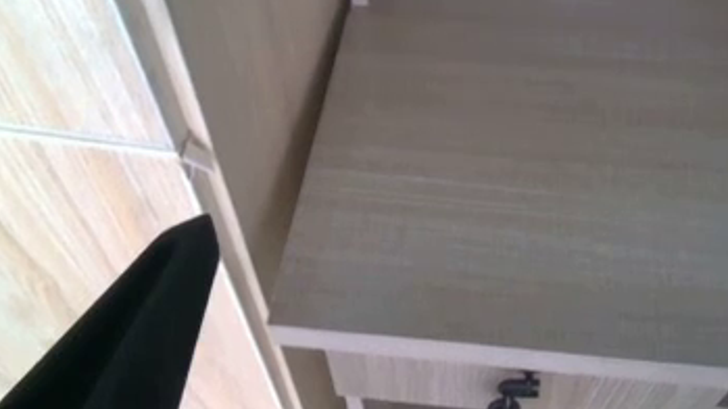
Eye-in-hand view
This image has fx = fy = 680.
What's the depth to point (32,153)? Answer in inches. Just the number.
15.9
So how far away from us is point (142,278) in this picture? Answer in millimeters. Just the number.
110
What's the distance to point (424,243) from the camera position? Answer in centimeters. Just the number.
46.8
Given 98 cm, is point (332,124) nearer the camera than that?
Yes.
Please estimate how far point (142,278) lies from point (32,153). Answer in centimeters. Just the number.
33.2
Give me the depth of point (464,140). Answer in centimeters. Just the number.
52.6
